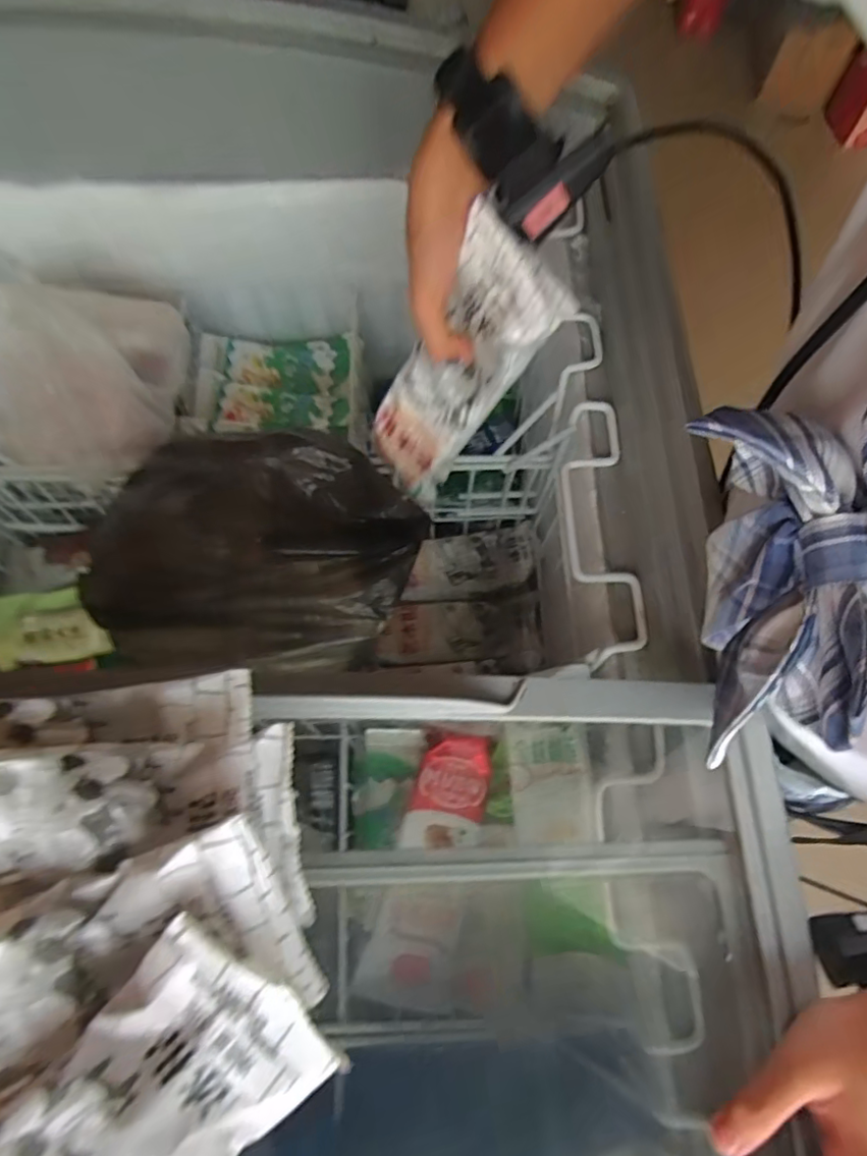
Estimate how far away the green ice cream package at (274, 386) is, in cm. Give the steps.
Endpoints: (184, 400), (365, 408)
True span ≈ 18.2 cm
Apparent span = √((365 - 184)² + (408 - 400)²) = 181 px
Focal length ≈ 590 px
Depth = focal length · true span / apparent span = 590 · 18.2 / 181 = 59.3 cm
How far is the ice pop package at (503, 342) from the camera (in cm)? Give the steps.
Endpoints: (533, 245), (378, 449)
True span ≈ 17.0 cm
Apparent span = √((533 - 378)² + (449 - 245)²) = 256 px
Depth = focal length · true span / apparent span = 590 · 17.0 / 256 = 39.2 cm
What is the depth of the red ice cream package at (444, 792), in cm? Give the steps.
Endpoints: (464, 734), (434, 849)
True span ≈ 8.7 cm
Apparent span = √((464 - 434)² + (849 - 734)²) = 119 px
Depth = focal length · true span / apparent span = 590 · 8.7 / 119 = 43.1 cm
